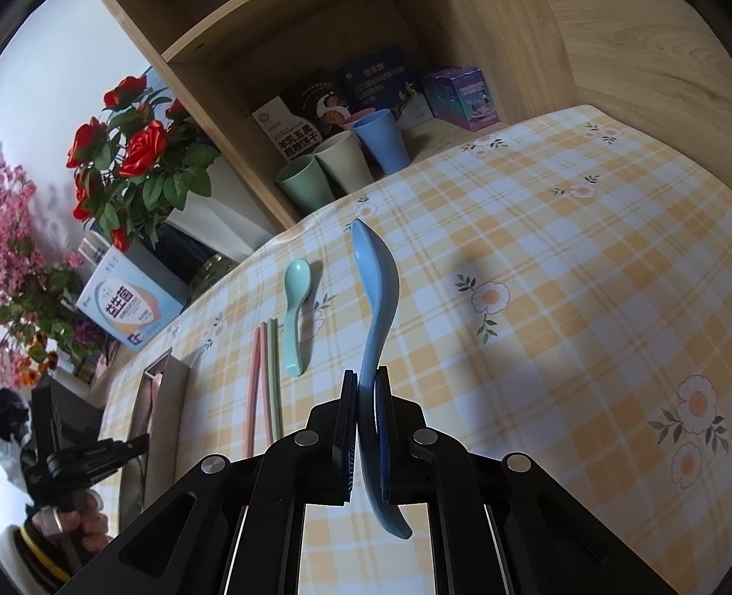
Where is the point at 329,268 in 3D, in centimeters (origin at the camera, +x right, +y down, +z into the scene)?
(-4.2, -3.4, 34.4)

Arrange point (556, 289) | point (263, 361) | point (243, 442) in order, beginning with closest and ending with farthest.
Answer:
point (556, 289), point (243, 442), point (263, 361)

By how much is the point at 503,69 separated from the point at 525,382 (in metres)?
0.459

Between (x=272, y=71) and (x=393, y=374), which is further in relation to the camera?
(x=272, y=71)

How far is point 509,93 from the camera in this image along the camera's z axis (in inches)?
14.25

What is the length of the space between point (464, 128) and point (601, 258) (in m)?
0.424

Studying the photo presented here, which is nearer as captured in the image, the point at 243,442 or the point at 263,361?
the point at 243,442

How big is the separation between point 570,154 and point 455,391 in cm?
32.1

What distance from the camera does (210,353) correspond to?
36.4cm

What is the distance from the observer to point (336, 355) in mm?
253

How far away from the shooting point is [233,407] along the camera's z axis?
27.4 centimetres

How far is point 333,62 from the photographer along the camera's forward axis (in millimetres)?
530

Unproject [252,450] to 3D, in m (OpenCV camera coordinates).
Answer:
(-0.101, 0.135, 0.226)

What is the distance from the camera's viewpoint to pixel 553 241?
215mm

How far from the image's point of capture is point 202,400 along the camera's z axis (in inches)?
12.12

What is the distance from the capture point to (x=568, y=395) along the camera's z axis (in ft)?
0.460

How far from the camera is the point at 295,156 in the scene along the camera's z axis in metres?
0.550

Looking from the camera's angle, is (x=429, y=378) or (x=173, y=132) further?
(x=173, y=132)

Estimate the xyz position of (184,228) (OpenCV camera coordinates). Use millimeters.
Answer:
(-287, -113, 402)

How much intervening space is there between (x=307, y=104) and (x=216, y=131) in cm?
24.6

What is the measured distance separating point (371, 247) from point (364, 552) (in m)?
0.180

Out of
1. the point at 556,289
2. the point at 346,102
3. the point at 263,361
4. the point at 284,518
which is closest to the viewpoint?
the point at 284,518

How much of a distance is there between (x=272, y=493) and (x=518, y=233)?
0.264m
